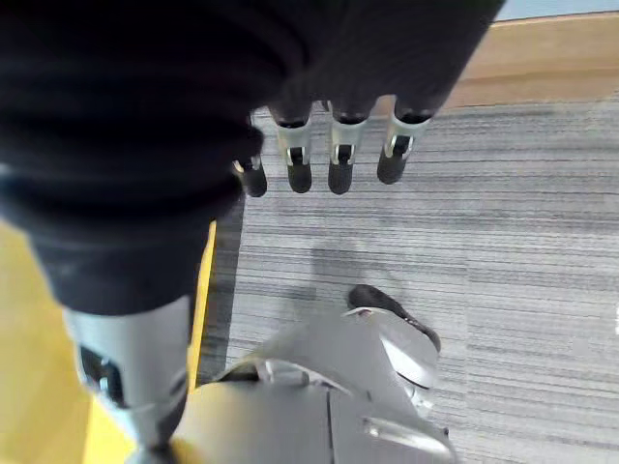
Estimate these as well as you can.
Q1. Which is more close to camera, the spot at (529, 141) or the spot at (300, 80)?
A1. the spot at (300, 80)

Q2. Which is more close to camera, the spot at (520, 289) or the spot at (174, 359)?
A2. the spot at (174, 359)

Q3. Which is more close to camera, the spot at (135, 166) or the spot at (535, 343)?
A3. the spot at (135, 166)

Q4. Find the distance between the spot at (477, 230) and the camera. A rough figure will do.
A4. roughly 58 cm

Q5. need distance the spot at (174, 359) to the spot at (477, 230)
A rough figure will do.
A5. roughly 63 cm

